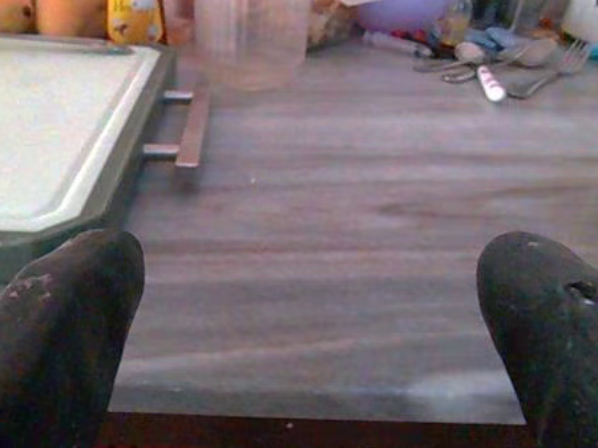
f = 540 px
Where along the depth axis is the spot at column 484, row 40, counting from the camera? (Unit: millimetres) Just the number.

625

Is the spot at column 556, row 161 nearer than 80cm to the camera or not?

yes

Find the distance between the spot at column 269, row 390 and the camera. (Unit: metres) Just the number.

0.170

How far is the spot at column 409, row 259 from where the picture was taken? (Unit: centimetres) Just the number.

23.6

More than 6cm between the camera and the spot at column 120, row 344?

yes

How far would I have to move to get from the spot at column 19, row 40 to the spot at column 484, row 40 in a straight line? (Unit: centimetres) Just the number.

48.5

